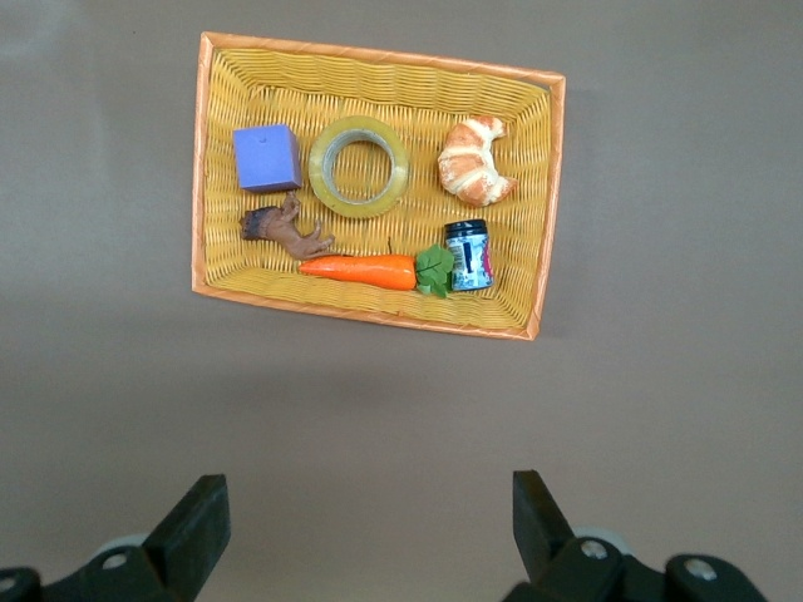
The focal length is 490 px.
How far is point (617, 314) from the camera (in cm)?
59.6
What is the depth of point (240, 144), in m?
0.53
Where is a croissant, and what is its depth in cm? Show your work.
Position in the image: (469, 176)
Endpoints: (466, 119), (484, 205)
Apparent size = √((484 − 466)² + (205 − 119)²) = 88 px
True size ≈ 9.8 cm
Distance = focal length × true size / apparent size = 490 × 9.8 / 88 = 54.6 cm
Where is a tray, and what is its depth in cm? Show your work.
Position in the image: (255, 80)
Endpoints: (195, 165), (556, 207)
Apparent size = √((556 − 195)² + (207 − 165)²) = 363 px
True size ≈ 39.7 cm
Distance = focal length × true size / apparent size = 490 × 39.7 / 363 = 53.6 cm
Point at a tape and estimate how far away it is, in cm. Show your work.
Position in the image: (346, 131)
Endpoints: (358, 117), (358, 217)
Apparent size = 217 − 117 = 100 px
True size ≈ 11.1 cm
Distance = focal length × true size / apparent size = 490 × 11.1 / 100 = 54.4 cm
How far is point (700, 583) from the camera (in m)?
0.09
